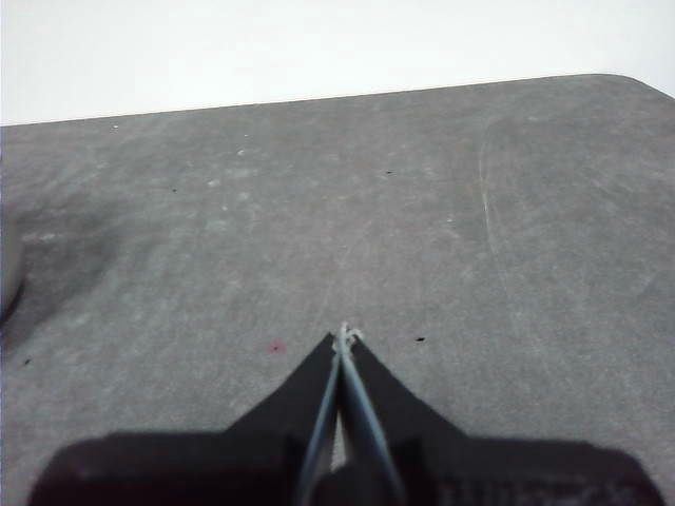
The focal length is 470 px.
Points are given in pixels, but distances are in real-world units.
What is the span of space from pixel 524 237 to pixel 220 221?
26.6 cm

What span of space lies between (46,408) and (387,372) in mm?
254

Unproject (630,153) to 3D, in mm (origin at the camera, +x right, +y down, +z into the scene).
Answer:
(292, -101, 490)

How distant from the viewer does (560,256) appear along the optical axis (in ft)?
1.162

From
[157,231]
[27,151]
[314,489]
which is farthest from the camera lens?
[27,151]

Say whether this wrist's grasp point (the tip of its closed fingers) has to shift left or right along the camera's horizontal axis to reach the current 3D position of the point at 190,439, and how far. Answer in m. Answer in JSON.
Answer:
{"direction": "left", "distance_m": 0.018}

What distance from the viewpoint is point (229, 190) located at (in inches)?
19.42

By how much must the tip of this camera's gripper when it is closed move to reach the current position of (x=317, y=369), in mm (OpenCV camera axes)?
(-6, 0, -31)

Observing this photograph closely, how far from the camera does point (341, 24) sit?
2.223 ft

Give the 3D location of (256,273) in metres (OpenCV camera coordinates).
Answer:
(-0.069, 0.017, 0.366)

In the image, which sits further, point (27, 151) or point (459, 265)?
point (27, 151)

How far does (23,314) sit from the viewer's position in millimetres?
346

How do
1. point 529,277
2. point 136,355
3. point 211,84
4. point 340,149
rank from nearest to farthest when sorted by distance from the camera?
point 136,355 → point 529,277 → point 340,149 → point 211,84

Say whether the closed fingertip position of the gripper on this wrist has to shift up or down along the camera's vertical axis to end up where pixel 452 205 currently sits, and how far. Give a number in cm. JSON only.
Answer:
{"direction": "up", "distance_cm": 6.8}

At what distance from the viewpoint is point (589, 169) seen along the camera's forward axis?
1.535ft

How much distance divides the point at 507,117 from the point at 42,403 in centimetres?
56.5

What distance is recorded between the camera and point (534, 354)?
27.8 cm

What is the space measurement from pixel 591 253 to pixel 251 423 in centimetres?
33.9

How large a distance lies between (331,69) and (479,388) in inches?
22.68

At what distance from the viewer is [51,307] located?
35.1cm

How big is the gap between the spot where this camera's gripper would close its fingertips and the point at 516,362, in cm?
17.6

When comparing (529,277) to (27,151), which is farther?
(27,151)

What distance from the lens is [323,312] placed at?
324mm

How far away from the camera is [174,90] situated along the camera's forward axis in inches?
28.44

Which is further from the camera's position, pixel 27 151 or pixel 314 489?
pixel 27 151

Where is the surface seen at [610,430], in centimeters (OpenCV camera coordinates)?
(13.0, 8.8, 23.4)

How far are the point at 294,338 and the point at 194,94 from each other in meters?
0.552
